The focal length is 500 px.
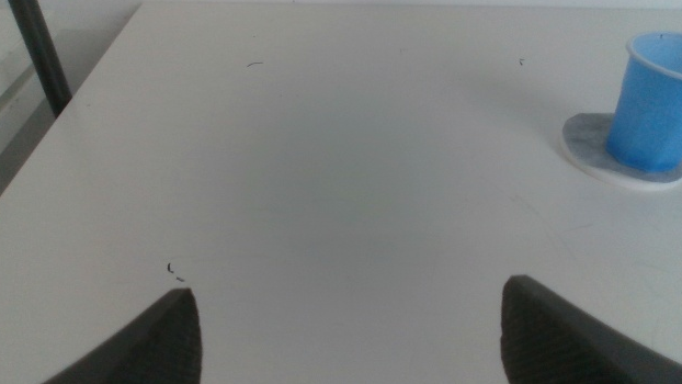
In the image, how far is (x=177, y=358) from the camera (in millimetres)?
102

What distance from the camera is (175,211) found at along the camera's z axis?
0.307 metres

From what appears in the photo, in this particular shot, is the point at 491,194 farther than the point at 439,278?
Yes

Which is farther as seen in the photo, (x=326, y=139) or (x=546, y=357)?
(x=326, y=139)

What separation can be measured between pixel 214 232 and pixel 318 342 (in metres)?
0.098

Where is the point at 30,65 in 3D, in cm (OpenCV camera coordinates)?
(-30.0, -12.2, 48.2)

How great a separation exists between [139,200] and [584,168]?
0.294 m

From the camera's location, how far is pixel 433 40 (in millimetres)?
504

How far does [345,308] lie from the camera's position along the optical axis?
0.250 metres

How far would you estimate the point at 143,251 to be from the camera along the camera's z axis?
28.0 centimetres

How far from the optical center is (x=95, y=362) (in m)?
0.084

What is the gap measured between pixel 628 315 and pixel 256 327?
185mm

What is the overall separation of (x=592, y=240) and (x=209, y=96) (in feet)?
0.998

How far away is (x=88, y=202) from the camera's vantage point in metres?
0.312

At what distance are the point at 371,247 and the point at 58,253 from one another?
0.175 metres

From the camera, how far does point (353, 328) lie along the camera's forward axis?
0.242 metres

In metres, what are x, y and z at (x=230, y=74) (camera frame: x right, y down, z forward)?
(-0.098, -0.105, 0.444)

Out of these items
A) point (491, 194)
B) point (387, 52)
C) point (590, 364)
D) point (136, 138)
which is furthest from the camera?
point (387, 52)

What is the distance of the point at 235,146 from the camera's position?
36.0cm

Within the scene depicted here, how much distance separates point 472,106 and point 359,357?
247mm

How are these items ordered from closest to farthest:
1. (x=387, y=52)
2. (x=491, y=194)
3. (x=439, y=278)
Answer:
(x=439, y=278) → (x=491, y=194) → (x=387, y=52)

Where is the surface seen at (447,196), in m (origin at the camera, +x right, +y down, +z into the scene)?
(0.069, 0.003, 0.317)

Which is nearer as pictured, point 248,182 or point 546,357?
point 546,357
